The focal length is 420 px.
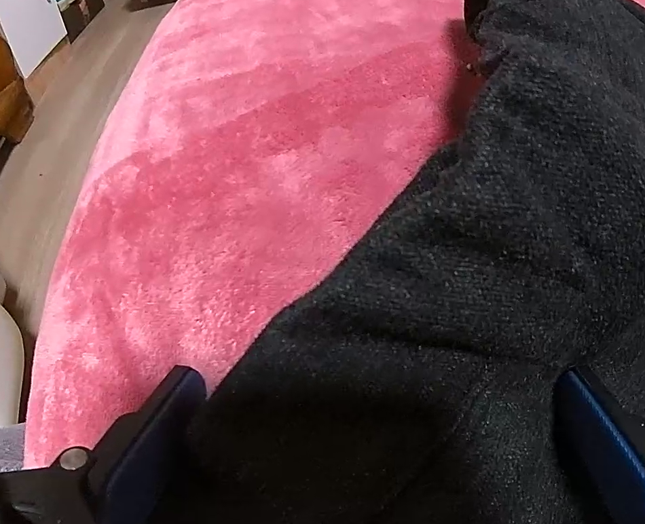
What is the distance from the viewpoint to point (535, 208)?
9.9 cm

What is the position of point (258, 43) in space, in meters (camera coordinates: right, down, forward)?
(-0.037, -0.115, 0.201)

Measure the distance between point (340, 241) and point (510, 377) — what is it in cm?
6.9

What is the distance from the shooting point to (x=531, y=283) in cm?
9.9

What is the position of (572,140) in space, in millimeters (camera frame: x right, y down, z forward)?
(70, -34, 100)

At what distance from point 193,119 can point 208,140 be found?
0.063ft

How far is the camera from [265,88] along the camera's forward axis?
180 mm

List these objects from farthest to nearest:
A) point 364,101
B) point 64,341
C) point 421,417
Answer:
point 364,101
point 64,341
point 421,417

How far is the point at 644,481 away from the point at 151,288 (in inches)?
5.86

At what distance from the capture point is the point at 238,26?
0.214 m

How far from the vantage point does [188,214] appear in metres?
0.150

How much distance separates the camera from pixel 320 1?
0.722 feet

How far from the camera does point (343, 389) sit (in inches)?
3.82

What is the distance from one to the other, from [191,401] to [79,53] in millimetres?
1657

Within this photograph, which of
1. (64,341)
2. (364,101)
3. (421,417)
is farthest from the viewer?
(364,101)

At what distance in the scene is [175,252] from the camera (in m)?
0.142

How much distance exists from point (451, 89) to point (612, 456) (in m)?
0.155

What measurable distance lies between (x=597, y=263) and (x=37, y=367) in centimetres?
19.2

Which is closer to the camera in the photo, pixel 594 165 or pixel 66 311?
pixel 594 165

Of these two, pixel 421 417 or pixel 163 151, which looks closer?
pixel 421 417

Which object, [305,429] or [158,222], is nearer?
[305,429]

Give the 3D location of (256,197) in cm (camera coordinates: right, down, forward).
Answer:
(-2.4, -2.3, 15.0)

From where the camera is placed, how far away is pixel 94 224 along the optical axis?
0.155 metres
